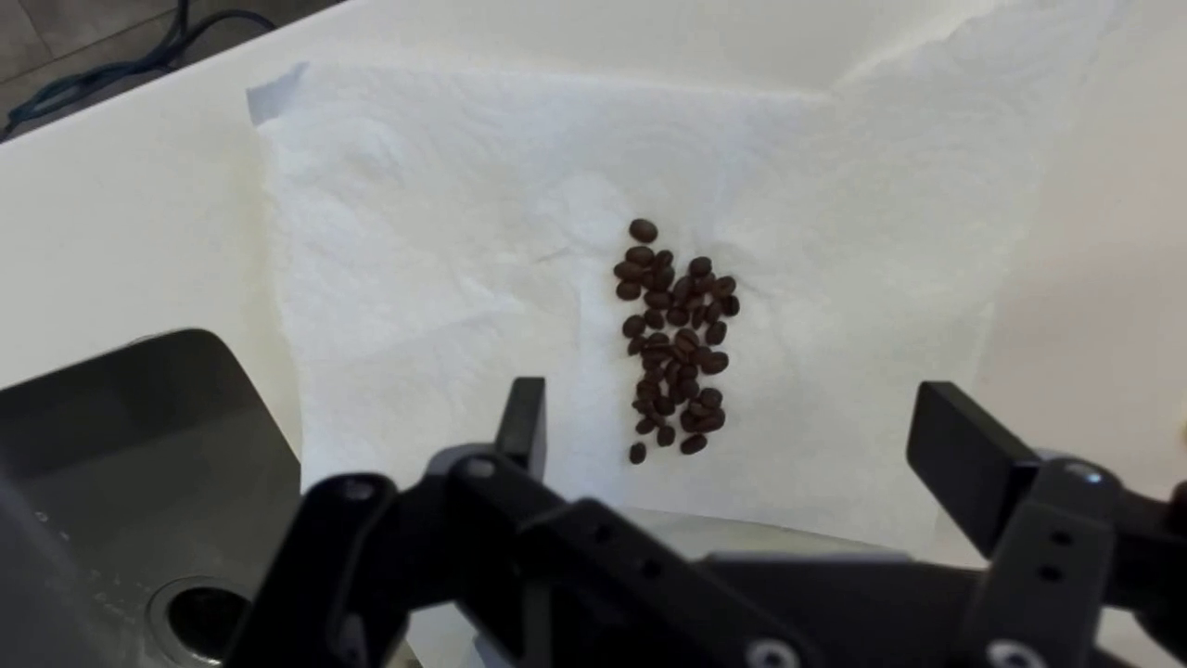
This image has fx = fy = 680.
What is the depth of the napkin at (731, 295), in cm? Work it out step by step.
True size ≈ 28.5 cm
Edges: (285, 334), (1006, 271)
Apparent size = √((1006 - 285)² + (334 - 271)²) = 724 px
Depth = focal length × true size / apparent size = 680 × 28.5 / 724 = 26.8 cm
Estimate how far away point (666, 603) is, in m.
0.077
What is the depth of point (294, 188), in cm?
25.6
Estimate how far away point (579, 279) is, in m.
0.265
